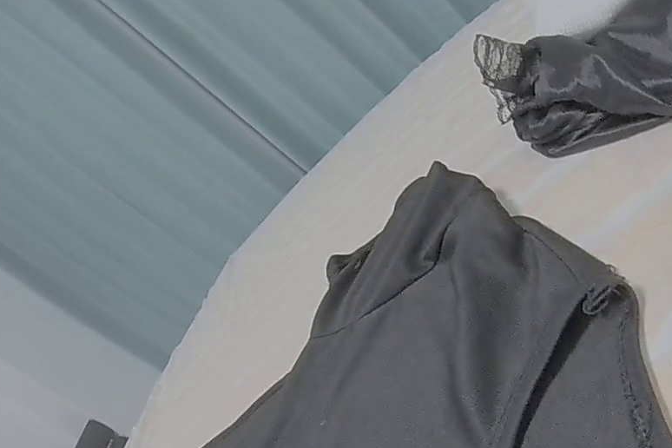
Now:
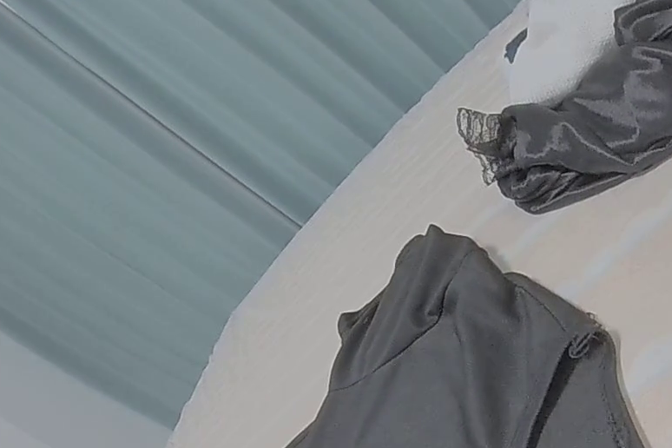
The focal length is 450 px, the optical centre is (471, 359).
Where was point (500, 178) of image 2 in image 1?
[517, 116]
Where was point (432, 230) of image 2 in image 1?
[436, 167]
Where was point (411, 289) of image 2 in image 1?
[407, 231]
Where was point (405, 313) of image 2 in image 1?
[399, 257]
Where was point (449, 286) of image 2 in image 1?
[449, 227]
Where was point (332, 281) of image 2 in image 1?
[331, 224]
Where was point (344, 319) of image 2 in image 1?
[334, 261]
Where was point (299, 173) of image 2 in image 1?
[308, 118]
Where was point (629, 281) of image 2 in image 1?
[660, 233]
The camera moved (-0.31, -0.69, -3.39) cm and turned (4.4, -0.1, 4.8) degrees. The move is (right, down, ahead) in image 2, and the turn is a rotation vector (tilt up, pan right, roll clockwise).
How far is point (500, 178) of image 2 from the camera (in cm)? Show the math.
Match in image 1: (517, 116)
Lens distortion: too large to triangulate
Depth by eye ≈ 33.7 cm
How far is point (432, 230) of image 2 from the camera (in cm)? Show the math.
Match in image 1: (436, 167)
Lens distortion: too large to triangulate
Depth by eye ≈ 33.3 cm
